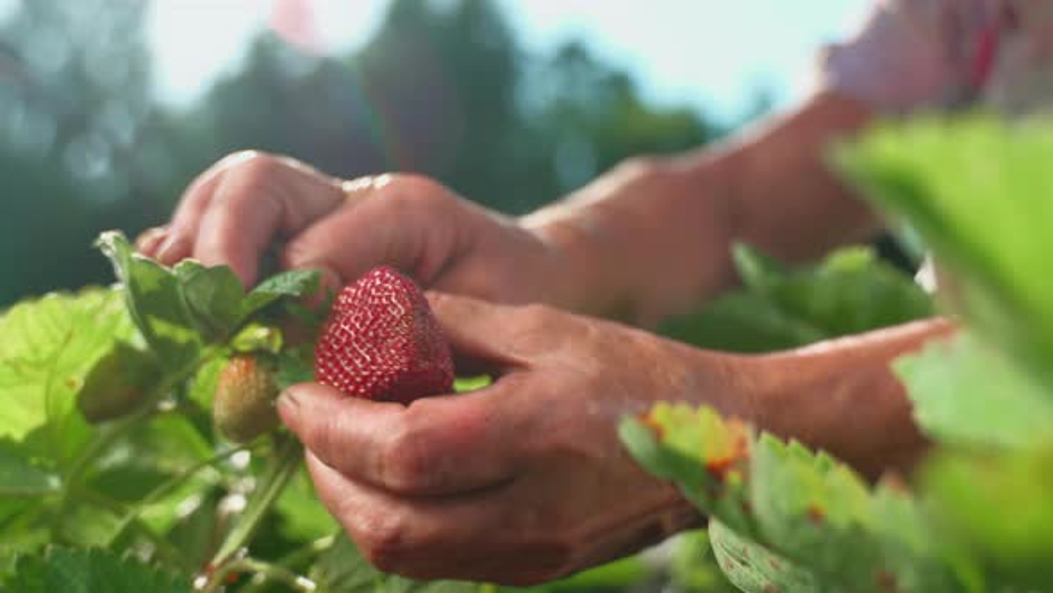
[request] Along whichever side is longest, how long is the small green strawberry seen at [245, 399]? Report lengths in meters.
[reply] The estimate for the length of the small green strawberry seen at [245, 399] is 0.026 m.
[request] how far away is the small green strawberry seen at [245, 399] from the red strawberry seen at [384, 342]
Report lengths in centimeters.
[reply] The distance from the red strawberry seen at [384, 342] to the small green strawberry seen at [245, 399] is 5.1 cm.
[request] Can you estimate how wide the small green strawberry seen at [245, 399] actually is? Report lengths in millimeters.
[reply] The breadth of the small green strawberry seen at [245, 399] is about 18 mm.
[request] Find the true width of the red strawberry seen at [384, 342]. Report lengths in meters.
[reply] The red strawberry seen at [384, 342] measures 0.042 m across.
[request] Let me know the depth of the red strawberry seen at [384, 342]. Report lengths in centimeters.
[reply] The depth of the red strawberry seen at [384, 342] is 51.4 cm.
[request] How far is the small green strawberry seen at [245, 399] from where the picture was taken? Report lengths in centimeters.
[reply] Looking through the camera, the small green strawberry seen at [245, 399] is about 53.5 cm away.
